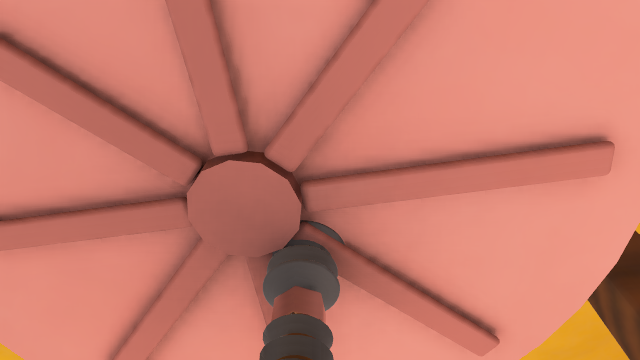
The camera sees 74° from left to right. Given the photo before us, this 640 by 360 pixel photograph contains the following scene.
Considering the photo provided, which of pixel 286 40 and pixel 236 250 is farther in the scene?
pixel 236 250

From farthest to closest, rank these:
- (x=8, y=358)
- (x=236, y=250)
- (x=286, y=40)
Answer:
(x=8, y=358) → (x=236, y=250) → (x=286, y=40)

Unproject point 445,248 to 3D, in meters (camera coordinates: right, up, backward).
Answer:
(0.035, -0.019, -0.120)

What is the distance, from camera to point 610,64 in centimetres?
9.4

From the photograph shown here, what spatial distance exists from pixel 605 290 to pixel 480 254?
0.824 feet

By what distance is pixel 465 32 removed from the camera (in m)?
0.09

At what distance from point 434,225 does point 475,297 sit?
1.20 inches

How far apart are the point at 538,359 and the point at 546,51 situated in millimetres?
2135

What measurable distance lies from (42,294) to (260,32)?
0.348 ft

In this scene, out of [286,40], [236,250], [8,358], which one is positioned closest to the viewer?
[286,40]

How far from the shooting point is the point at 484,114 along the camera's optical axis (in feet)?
0.33

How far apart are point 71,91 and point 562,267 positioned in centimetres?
13.5

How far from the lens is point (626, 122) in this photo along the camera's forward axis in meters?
0.10

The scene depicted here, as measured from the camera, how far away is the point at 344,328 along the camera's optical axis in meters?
0.14

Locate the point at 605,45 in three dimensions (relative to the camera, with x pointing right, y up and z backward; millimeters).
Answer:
(62, 29, -92)

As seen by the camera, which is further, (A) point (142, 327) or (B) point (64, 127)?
(A) point (142, 327)

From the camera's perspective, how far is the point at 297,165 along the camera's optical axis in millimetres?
104

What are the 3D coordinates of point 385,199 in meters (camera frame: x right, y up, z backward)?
(0.017, -0.005, -0.108)

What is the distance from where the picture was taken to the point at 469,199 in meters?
0.11

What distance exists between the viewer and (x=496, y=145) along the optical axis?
0.342 ft

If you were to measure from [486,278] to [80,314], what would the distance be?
0.13 meters

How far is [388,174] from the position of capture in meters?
0.10
